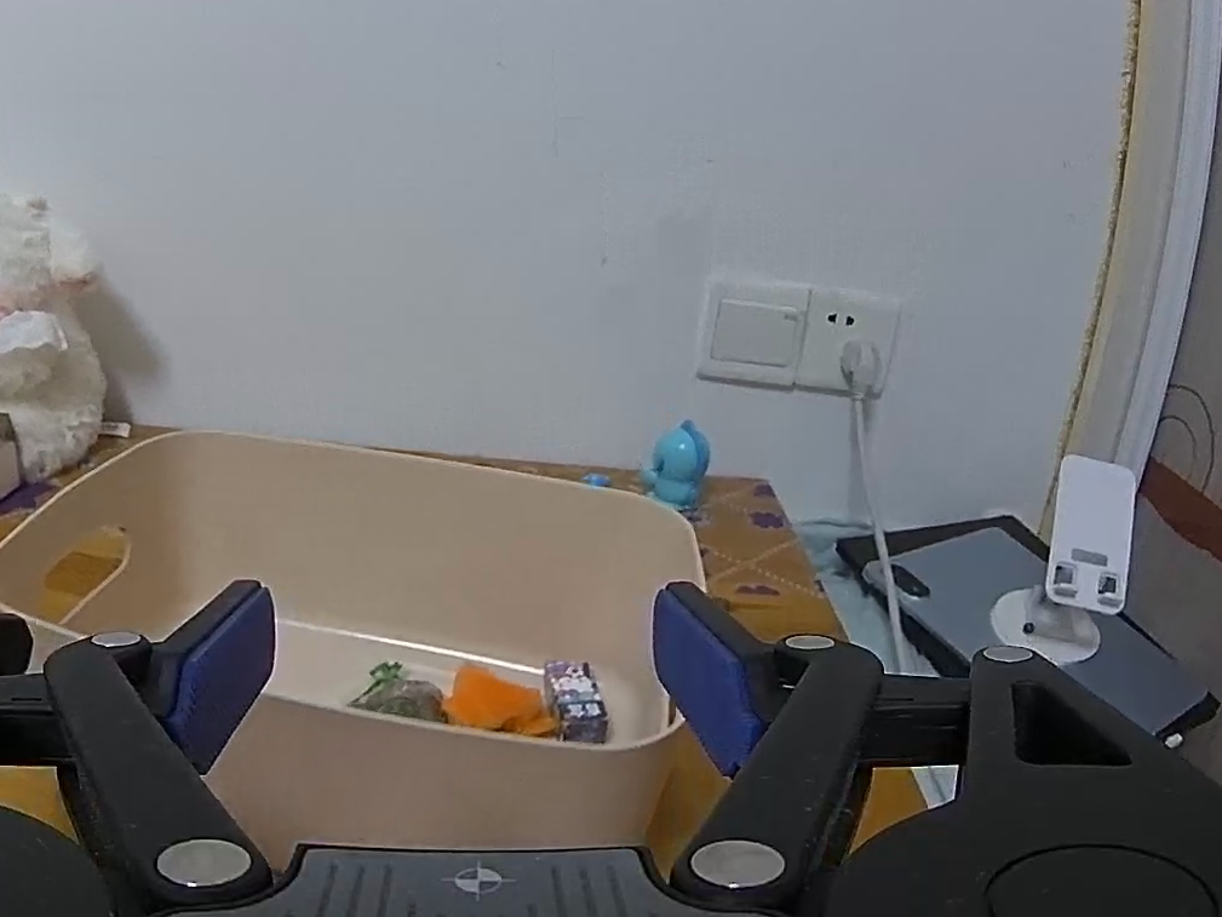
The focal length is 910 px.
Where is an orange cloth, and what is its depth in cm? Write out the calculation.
Position in the image: (485, 701)
Opposite edges: (450, 691), (546, 711)
Apparent size = sqrt((546 - 450)^2 + (711 - 691)^2) = 98 px
True size ≈ 4.8 cm
Distance = focal length * true size / apparent size = 910 * 4.8 / 98 = 44.6 cm
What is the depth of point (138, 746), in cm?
7.2
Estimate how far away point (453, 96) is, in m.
0.692
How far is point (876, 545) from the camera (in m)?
0.739
